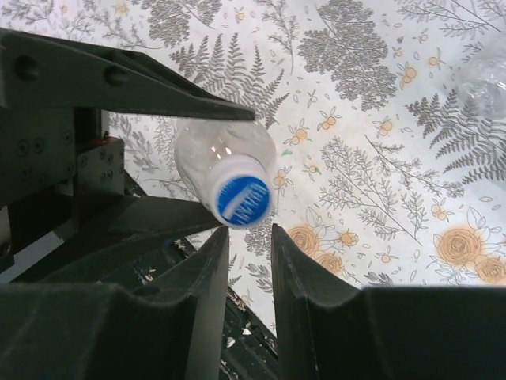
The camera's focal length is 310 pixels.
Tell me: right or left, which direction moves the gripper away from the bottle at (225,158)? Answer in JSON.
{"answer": "right"}

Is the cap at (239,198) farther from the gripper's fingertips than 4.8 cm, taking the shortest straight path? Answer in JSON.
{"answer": false}

